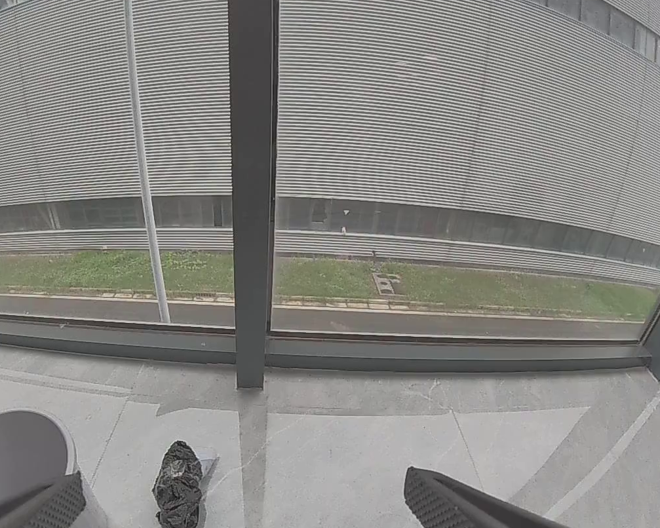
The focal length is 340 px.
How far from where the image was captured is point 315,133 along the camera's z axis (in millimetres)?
665

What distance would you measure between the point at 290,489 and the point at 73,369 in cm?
64.2

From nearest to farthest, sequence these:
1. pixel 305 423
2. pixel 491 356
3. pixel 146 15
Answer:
pixel 146 15 → pixel 305 423 → pixel 491 356

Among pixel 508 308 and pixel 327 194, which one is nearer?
pixel 327 194

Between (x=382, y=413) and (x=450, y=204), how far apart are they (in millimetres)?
496

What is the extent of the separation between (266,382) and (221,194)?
0.46 meters

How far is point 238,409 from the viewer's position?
69.8 cm

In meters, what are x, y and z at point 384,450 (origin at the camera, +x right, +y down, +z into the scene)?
(0.130, 0.383, 0.665)

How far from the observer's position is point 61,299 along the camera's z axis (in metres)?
0.75

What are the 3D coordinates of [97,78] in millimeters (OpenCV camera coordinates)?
(-439, -397, 543)

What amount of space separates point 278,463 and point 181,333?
1.430 ft

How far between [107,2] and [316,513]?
104.8 centimetres

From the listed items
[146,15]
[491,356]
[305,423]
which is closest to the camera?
[146,15]

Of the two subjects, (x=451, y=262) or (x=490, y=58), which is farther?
(x=451, y=262)

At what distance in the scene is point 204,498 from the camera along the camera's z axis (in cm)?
49.9

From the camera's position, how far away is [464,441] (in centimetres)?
70.7

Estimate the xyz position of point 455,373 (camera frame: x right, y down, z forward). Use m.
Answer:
(0.350, 0.285, 0.906)

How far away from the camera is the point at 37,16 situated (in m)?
0.45

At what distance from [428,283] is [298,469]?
533 mm

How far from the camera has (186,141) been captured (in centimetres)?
63.5

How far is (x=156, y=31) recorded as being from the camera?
53.0 cm

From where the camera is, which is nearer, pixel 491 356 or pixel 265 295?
pixel 265 295

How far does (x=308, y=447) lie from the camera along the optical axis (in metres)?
0.65
